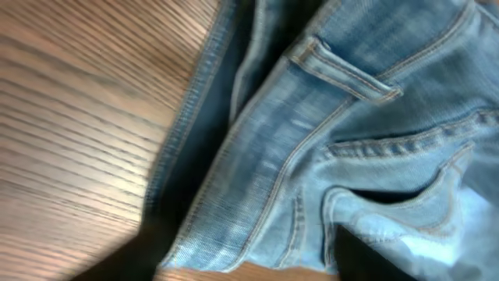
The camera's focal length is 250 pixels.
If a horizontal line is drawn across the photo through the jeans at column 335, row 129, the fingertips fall below it.
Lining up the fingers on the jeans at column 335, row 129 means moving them 5.3 cm right and 1.1 cm up.
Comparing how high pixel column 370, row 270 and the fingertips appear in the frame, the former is lower.
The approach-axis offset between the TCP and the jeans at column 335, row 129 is 7.2 cm.
